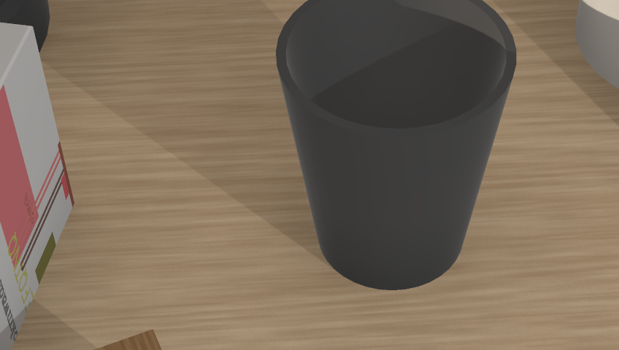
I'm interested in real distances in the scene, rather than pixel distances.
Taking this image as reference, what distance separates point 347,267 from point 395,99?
0.059 meters

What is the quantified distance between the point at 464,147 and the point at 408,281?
0.219ft

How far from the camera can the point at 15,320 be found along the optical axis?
42.1 centimetres

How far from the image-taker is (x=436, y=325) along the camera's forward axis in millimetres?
423

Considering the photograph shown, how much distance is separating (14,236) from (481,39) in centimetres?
15.7

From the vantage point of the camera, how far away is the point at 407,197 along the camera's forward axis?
390 millimetres

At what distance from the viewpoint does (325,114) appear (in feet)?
1.221

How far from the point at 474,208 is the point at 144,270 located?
0.378 ft

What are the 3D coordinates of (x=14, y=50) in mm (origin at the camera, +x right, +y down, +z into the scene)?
(-88, -37, 394)

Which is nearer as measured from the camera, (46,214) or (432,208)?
(432,208)

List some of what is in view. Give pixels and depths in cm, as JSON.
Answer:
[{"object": "cup", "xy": [394, 79], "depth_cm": 43.5}]

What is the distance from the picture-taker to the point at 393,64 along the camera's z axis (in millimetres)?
431

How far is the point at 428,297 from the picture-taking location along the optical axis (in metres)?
0.431

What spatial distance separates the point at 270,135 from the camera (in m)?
0.483

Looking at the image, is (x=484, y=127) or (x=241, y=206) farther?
(x=241, y=206)

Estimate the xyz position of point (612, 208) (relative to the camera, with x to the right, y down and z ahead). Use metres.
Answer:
(0.104, 0.011, 0.455)

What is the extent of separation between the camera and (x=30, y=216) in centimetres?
42.1

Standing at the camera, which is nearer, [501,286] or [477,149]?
[477,149]
